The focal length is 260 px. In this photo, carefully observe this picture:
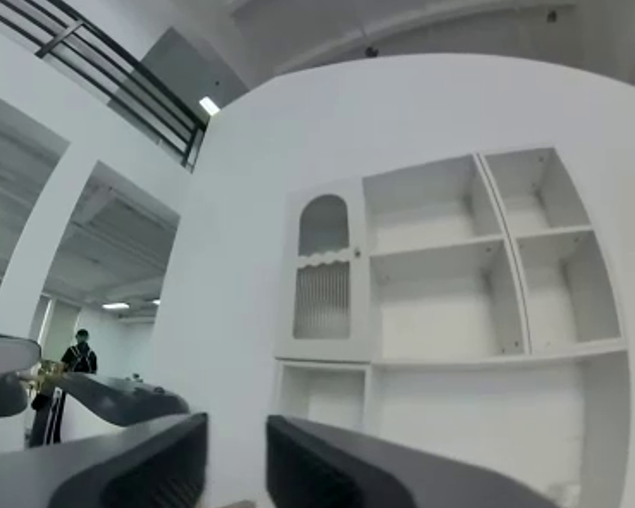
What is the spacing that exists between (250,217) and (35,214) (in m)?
1.24

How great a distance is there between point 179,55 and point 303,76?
2686mm

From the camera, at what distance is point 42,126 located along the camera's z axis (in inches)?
35.81

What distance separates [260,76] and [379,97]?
11.629 ft

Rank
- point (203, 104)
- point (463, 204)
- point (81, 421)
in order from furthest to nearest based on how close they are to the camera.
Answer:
point (203, 104) > point (463, 204) > point (81, 421)

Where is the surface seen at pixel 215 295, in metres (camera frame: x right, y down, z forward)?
(-0.551, 0.225, 1.338)

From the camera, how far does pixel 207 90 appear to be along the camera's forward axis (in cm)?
391.1

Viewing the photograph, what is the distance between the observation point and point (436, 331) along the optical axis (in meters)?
0.89

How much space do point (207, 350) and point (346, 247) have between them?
35.17 inches

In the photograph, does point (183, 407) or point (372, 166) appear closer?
point (183, 407)

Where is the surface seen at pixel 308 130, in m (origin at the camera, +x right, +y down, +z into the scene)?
(-0.027, -0.799, 1.655)

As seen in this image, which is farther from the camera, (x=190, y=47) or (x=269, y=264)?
(x=190, y=47)

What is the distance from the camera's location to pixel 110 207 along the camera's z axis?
1931 millimetres

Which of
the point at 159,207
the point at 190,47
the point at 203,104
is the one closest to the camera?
the point at 159,207

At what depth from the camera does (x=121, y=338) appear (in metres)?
4.88

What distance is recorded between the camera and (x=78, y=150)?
1119mm

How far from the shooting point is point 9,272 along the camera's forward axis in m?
0.69

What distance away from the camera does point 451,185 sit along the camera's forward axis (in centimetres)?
99.5

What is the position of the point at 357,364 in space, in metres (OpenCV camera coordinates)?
(0.118, 0.295, 0.691)

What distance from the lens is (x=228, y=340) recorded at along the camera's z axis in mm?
1175

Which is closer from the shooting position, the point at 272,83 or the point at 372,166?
the point at 372,166

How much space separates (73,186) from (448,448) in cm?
213.6

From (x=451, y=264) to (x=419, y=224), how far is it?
27.6 centimetres
